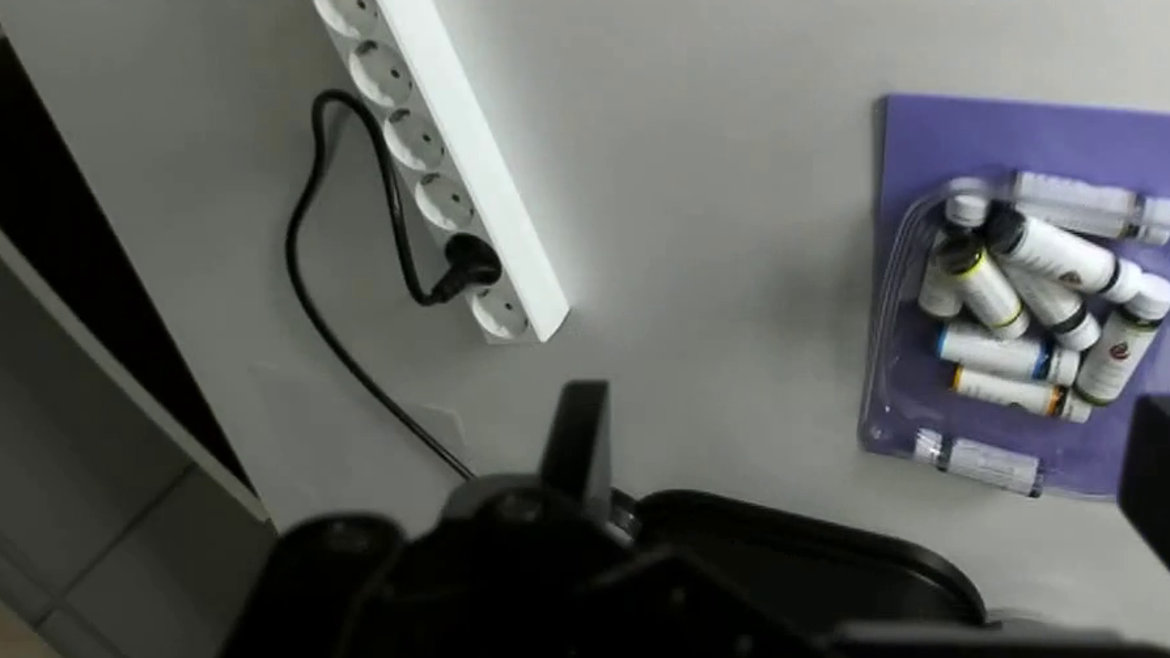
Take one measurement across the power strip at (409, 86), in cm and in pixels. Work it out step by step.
Physical size ≈ 5.8 cm
Edge pixels: (371, 104), (460, 63)
Size in the image = √((460 - 371)² + (104 - 63)²) = 98 px
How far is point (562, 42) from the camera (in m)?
0.535
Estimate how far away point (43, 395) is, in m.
1.235
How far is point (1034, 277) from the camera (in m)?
0.495
